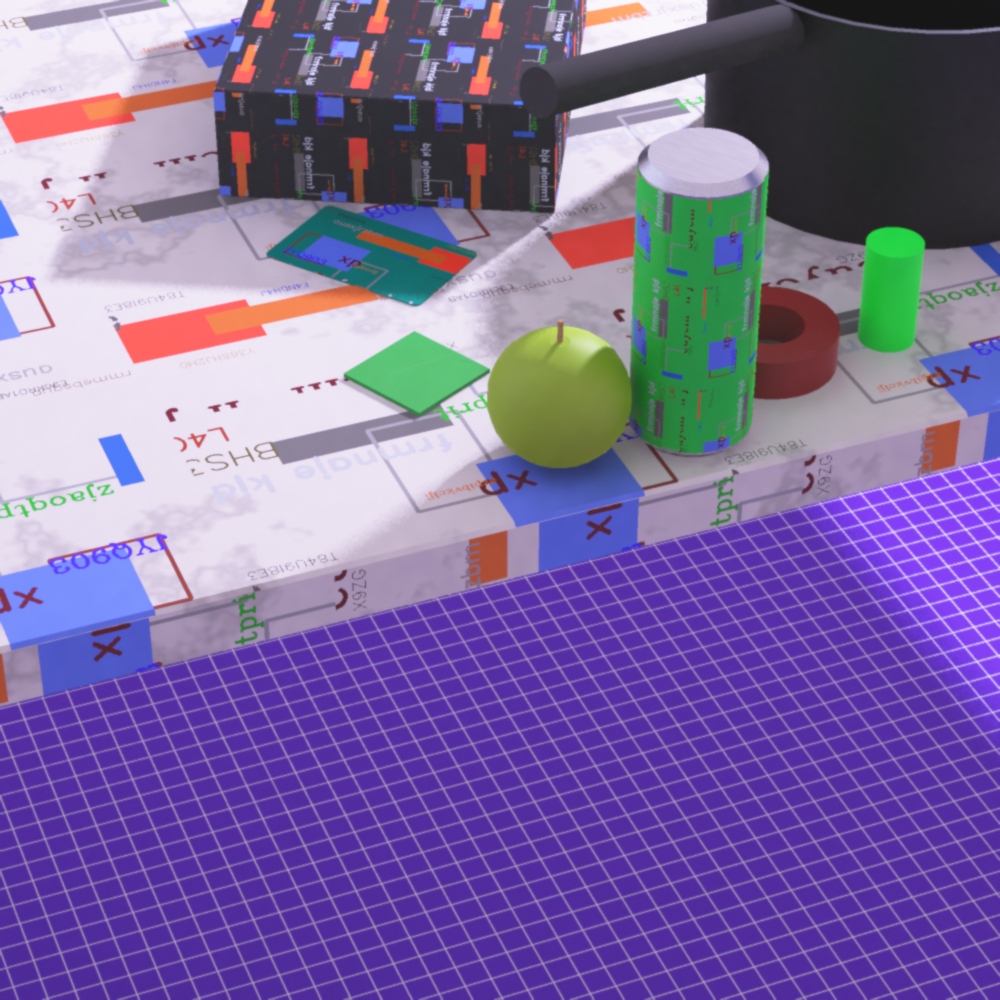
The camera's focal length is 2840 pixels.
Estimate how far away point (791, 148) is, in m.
1.331
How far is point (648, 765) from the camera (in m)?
2.193
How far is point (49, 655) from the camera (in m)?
1.113
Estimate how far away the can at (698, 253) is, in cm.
121.2
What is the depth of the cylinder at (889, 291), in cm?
127.2
